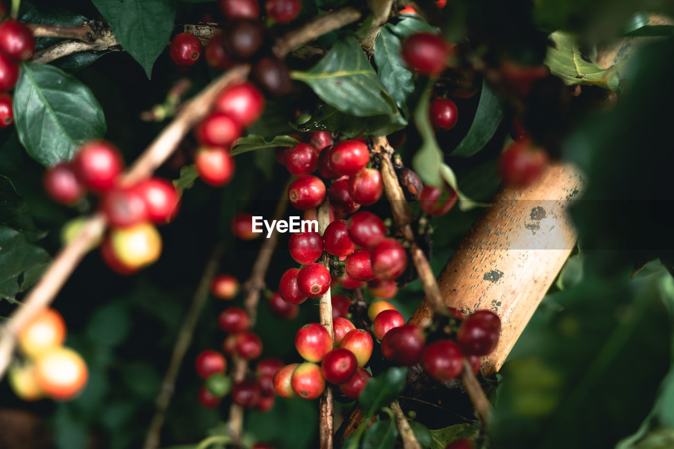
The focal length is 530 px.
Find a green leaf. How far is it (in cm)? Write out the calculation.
Pixel: (350, 83)
Opposite edges: (319, 61), (406, 123)
Size in the image = √((406 - 319)² + (123 - 61)²) = 107 px
Actual size ≈ 4.1 cm
Distance = focal length · actual size / size in the image = 530 · 4.1 / 107 = 20.3 cm
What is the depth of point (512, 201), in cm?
26.6
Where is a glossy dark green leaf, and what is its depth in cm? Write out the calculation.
Pixel: (54, 114)
Opposite edges: (28, 62), (74, 153)
Size in the image = √((74 - 28)² + (153 - 62)²) = 102 px
Actual size ≈ 4.4 cm
Distance = focal length · actual size / size in the image = 530 · 4.4 / 102 = 22.9 cm
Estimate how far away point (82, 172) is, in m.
0.145
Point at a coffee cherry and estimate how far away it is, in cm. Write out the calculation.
Pixel: (98, 165)
Opposite edges: (97, 191), (99, 140)
Size in the image = √((99 - 97)² + (191 - 140)²) = 51 px
Actual size ≈ 1.4 cm
Distance = focal length · actual size / size in the image = 530 · 1.4 / 51 = 14.5 cm
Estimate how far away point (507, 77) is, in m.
0.176
